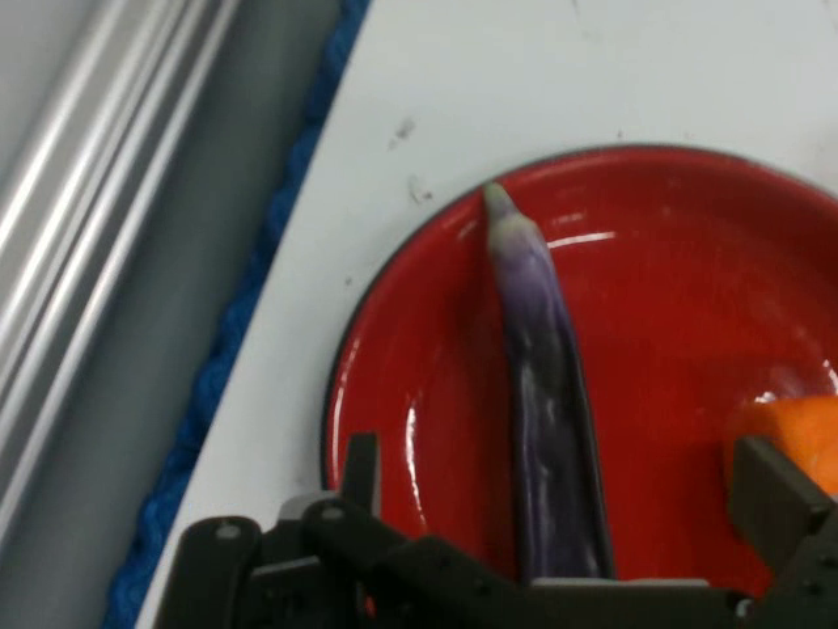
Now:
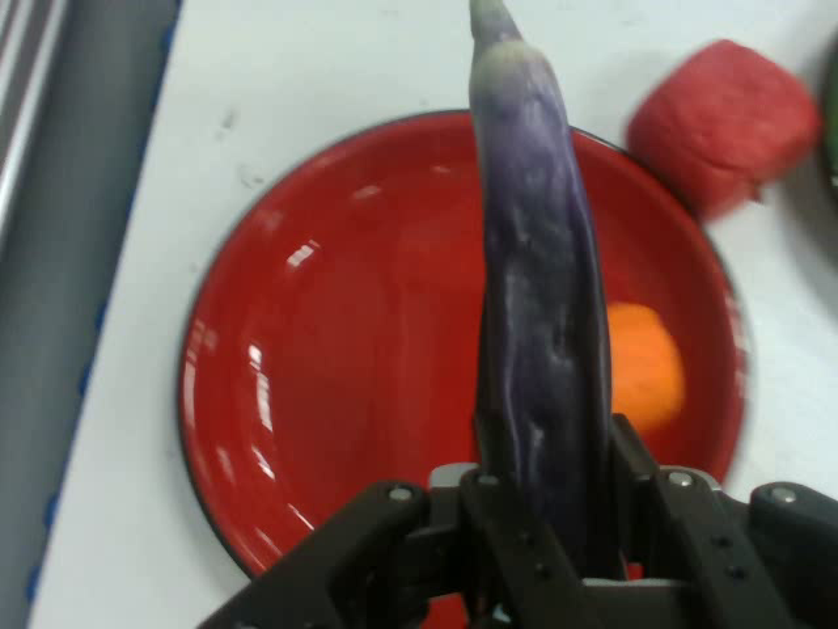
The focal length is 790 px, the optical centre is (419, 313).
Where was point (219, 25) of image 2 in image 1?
[404, 30]
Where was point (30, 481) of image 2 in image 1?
[132, 470]
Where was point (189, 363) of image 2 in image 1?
[340, 387]
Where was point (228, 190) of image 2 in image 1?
[394, 204]
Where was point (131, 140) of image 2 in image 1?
[278, 138]
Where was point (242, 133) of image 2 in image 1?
[416, 145]
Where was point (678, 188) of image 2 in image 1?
out of view
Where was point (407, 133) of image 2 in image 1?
[603, 166]
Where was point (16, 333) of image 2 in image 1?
[143, 319]
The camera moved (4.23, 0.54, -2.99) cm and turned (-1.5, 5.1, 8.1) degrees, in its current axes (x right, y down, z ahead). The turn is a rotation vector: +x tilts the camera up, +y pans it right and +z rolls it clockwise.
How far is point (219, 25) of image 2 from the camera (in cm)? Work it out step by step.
Match in image 1: (404, 30)
Lens distortion: small
Without the rotation = (404, 30) rotated by (1.5, -5.1, -8.1) degrees = (291, 14)
Disparity in x = 291 - 219 = 72 px
Pixels from centre = 291 - 419 = -128 px
Depth = (focal length × move right - pixels from centre × move ahead) / disparity = (790 × 4.23 - (-128) × (-2.99)) / 72 = (3341.7 - 382.72) / 72 = 2958.98 / 72 = 41.1 cm
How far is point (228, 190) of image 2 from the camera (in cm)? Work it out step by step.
Match in image 1: (394, 204)
Lens distortion: small
Without the rotation = (394, 204) rotated by (1.5, -5.1, -8.1) degrees = (306, 192)
Disparity in x = 306 - 228 = 78 px
Pixels from centre = 306 - 419 = -113 px
Depth = (focal length × move right - pixels from centre × move ahead) / disparity = (790 × 4.23 - (-113) × (-2.99)) / 78 = (3341.7 - 337.87) / 78 = 3003.83 / 78 = 38.5 cm
